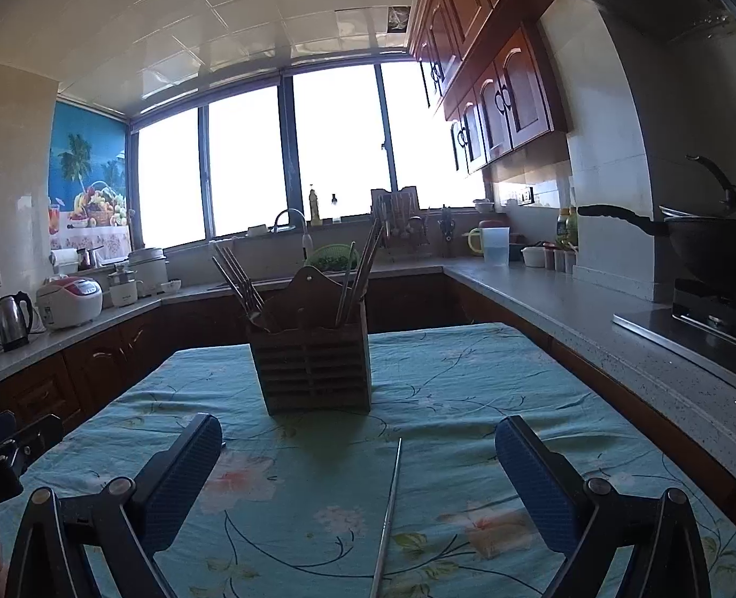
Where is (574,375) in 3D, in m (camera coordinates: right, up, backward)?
(0.287, -0.101, -0.381)

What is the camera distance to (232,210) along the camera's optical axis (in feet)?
6.432

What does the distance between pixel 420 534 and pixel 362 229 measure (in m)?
1.740

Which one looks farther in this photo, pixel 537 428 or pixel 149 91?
pixel 149 91

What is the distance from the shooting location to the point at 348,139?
6.116 feet

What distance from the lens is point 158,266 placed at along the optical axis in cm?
161.2

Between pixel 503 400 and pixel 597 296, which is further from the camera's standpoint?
pixel 597 296

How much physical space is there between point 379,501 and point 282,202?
1950mm

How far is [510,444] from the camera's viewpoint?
0.089 metres

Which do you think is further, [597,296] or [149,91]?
[149,91]

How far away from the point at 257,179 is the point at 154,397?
5.856 ft

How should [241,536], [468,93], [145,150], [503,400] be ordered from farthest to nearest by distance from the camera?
[145,150] > [468,93] > [503,400] > [241,536]

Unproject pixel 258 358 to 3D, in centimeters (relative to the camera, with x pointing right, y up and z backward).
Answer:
(-12.9, -7.0, -37.2)

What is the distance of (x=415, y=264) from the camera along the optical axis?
4.744ft

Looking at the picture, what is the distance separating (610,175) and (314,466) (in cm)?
82.8

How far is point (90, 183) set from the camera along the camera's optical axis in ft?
4.686

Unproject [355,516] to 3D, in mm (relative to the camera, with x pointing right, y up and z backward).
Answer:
(-9, -166, -212)

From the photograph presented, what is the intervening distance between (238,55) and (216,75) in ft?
0.925

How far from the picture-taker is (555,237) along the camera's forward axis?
114.3 centimetres

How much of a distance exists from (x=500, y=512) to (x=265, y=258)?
1.855 m

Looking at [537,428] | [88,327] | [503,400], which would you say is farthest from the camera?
[88,327]

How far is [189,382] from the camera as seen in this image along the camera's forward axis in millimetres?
493

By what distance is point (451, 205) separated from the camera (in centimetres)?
191.9
